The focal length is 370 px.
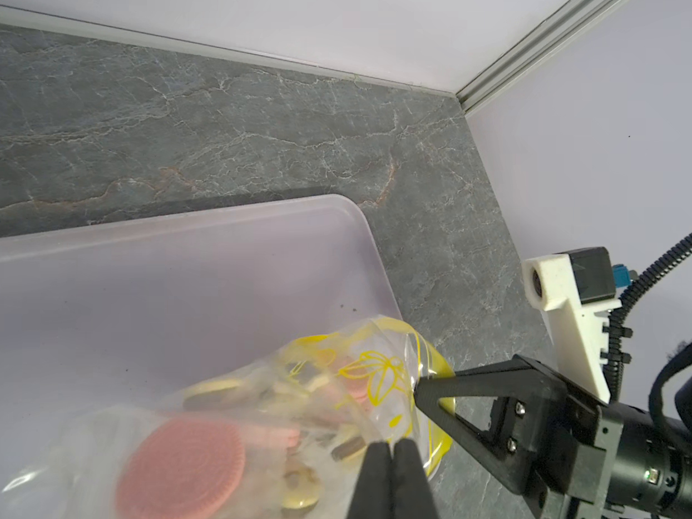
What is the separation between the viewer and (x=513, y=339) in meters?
0.50

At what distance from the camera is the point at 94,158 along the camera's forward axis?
280 millimetres

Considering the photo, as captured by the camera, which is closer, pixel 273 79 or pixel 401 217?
pixel 273 79

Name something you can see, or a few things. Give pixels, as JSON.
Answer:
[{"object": "cookies", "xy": [179, 480]}]

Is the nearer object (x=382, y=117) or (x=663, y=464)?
(x=663, y=464)

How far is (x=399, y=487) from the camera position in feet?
0.25

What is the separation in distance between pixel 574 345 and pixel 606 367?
2.2cm

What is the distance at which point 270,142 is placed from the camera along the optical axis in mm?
368

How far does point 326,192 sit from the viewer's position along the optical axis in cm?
38.9

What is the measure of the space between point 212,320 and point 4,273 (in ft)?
0.38

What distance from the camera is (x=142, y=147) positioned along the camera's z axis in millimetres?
300

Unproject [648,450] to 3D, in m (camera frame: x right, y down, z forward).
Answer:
(0.162, 0.095, 0.187)

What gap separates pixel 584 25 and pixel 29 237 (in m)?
0.67

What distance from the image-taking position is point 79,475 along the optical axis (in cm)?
22.6

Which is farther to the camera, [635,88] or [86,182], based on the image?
[635,88]

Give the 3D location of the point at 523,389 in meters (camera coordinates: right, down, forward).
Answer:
(0.098, 0.066, 0.197)

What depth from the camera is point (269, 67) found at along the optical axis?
15.50 inches

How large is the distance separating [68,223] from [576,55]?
64.3cm
